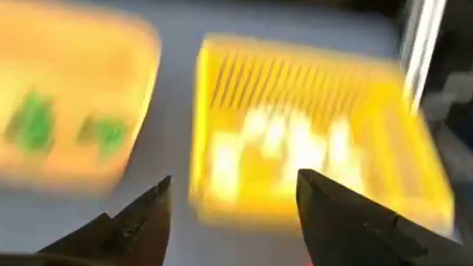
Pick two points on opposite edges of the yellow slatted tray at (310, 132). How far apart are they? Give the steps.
Actual size ≈ 16.3 cm
Edges: (193, 127), (434, 143)
Size in pixels = √((434 - 193)² + (143 - 127)²) = 242 px
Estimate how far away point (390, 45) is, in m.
0.373
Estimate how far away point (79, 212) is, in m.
0.224
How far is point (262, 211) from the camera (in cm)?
21.1
